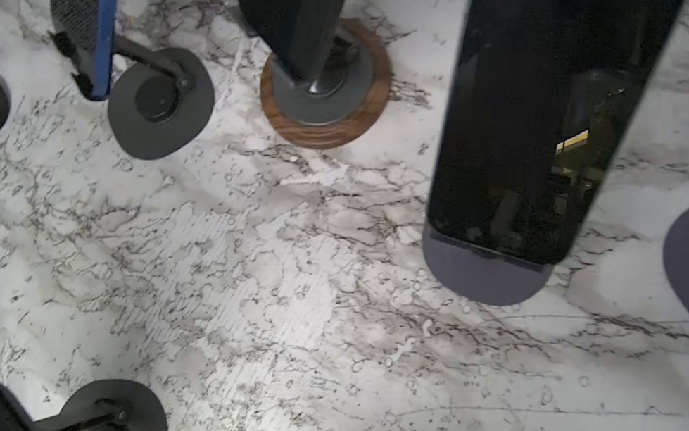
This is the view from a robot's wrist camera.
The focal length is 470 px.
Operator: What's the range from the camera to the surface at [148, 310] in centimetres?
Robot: About 32.5 cm from the camera.
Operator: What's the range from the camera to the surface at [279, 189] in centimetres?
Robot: About 33.4 cm from the camera.
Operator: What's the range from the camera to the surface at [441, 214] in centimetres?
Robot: About 23.0 cm from the camera.
